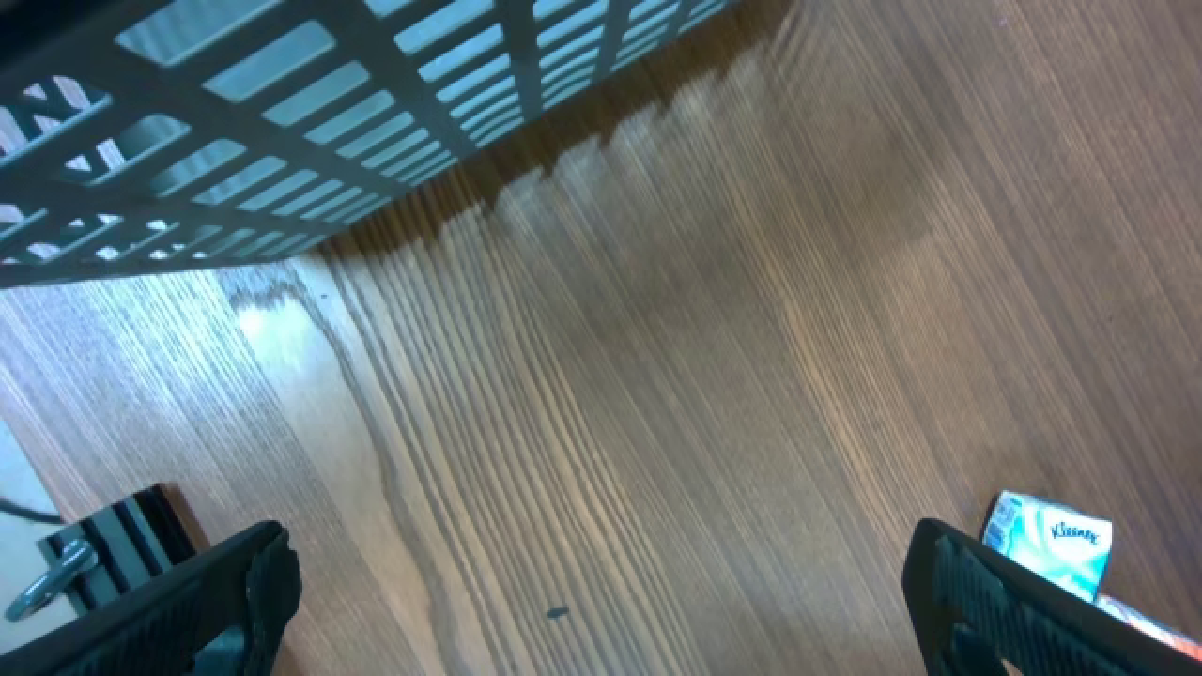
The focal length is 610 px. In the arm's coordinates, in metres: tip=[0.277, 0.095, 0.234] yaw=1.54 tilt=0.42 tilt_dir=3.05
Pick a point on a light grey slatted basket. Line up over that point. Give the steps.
Light grey slatted basket: at (222, 122)
Spot straight below the gripper: (588, 385)
Offset right in the picture ~ -0.085 m
Offset up in the picture ~ 0.080 m
Picture right, in the arm's axes = (cos(yaw), sin(yaw)) = (cos(1.54), sin(1.54)) = (0.031, 1.000)
Picture up, in the arm's axes = (-sin(yaw), cos(yaw)) = (-1.000, 0.031)
Move = offset right * picture right + offset up * picture up = -0.085 * (0.031, 1.000) + 0.080 * (-1.000, 0.031) = (-0.083, -0.083) m
Goal = tip + move = (0.277, 0.095) + (-0.083, -0.083) = (0.194, 0.012) m
Distance to move = sqrt((-0.083)**2 + (-0.083)**2) = 0.117 m
Lined up before the move (within 0.02 m)? 0.117 >= 0.02, so no
